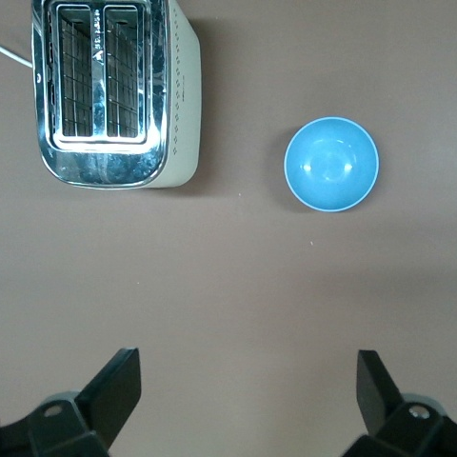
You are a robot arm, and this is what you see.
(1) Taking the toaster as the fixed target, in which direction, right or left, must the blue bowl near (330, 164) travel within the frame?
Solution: Left
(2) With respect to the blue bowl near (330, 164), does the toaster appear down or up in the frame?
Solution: Up
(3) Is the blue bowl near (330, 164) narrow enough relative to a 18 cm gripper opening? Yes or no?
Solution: Yes
